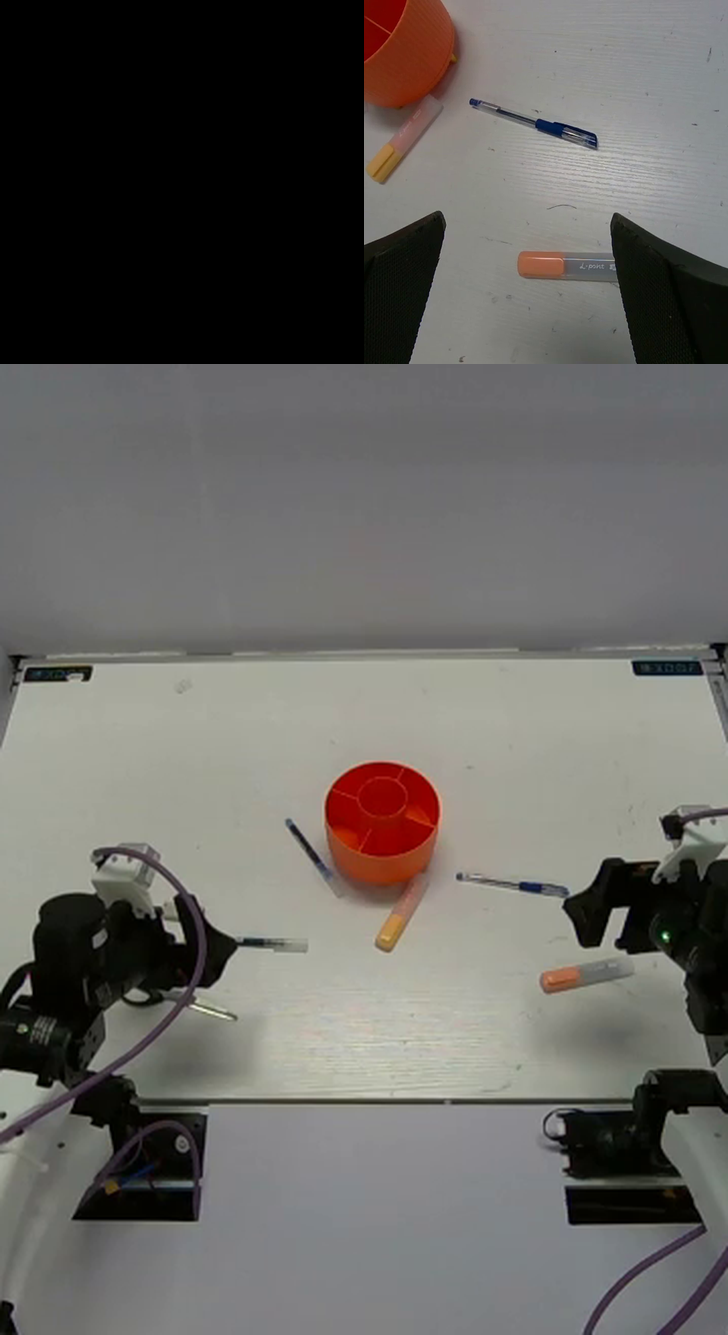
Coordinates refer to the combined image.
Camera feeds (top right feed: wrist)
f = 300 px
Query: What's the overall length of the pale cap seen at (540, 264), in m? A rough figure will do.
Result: 0.04
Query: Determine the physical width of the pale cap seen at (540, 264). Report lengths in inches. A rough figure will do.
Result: 1
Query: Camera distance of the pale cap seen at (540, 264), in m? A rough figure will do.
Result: 0.27
